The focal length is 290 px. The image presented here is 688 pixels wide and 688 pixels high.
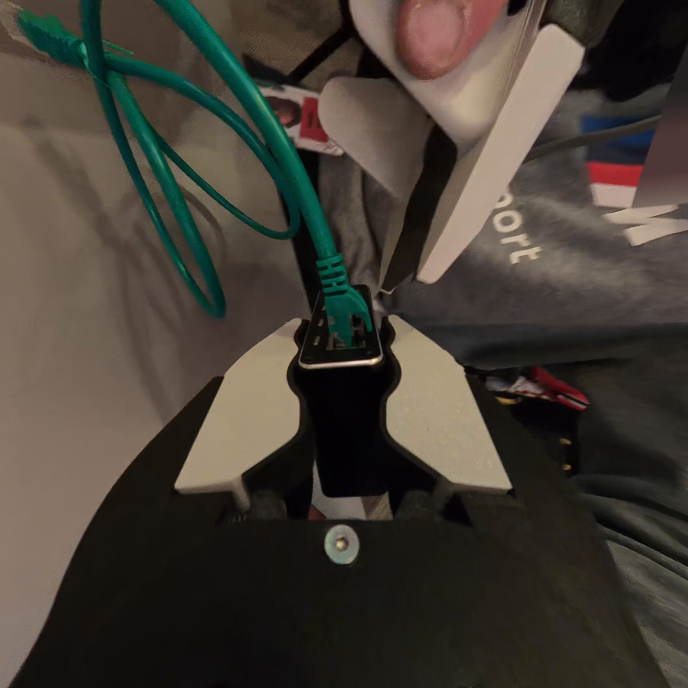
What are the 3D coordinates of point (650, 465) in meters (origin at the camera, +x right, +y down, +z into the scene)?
(0.242, 0.096, 0.228)

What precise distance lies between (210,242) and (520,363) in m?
0.37

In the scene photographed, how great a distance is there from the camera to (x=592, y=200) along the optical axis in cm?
24.0

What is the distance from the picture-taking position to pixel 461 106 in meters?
0.08

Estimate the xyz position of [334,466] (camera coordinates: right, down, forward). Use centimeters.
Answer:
(-0.4, 4.8, 11.2)

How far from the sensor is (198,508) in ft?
0.19

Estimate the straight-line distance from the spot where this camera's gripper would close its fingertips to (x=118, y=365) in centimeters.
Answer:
16.6

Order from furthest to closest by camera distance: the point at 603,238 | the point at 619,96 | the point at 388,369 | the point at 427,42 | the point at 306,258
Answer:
the point at 306,258
the point at 603,238
the point at 619,96
the point at 388,369
the point at 427,42

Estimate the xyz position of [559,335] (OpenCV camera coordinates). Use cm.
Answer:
(21.5, -0.9, 28.8)

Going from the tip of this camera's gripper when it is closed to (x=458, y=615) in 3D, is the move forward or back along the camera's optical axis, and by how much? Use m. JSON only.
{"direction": "back", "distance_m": 0.101}

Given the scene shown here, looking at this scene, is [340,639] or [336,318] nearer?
[340,639]

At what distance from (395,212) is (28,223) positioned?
0.21 m

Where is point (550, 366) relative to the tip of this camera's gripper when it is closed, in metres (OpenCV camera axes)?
(0.241, 0.037, 0.195)

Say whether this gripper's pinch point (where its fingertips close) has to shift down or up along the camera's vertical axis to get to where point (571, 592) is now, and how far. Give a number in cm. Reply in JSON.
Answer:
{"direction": "down", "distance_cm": 5.1}

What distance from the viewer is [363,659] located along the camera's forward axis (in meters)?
0.04

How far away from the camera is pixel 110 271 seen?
0.631 feet

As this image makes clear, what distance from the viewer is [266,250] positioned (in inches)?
11.04

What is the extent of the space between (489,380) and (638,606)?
136.9 centimetres

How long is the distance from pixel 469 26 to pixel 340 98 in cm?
5.6

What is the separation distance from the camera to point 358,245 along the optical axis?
33.0cm

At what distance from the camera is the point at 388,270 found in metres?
0.11

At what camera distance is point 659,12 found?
0.373 ft

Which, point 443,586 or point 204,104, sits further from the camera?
point 204,104

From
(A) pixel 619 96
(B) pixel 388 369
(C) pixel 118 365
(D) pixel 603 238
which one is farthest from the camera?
(D) pixel 603 238

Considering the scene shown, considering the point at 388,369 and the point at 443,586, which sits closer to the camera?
the point at 443,586

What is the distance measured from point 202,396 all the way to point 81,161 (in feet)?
0.66

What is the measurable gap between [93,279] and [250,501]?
7.94 inches
